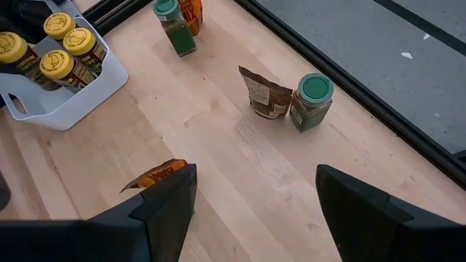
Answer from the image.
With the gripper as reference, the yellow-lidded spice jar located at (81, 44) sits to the left.
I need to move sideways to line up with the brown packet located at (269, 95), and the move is four centimetres to the right.
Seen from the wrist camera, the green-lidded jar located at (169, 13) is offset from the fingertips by twelve centimetres to the left.
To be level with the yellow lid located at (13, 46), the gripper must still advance twenty-seven centimetres.
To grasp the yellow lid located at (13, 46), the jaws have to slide left.
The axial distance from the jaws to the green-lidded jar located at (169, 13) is thirty-four centimetres.
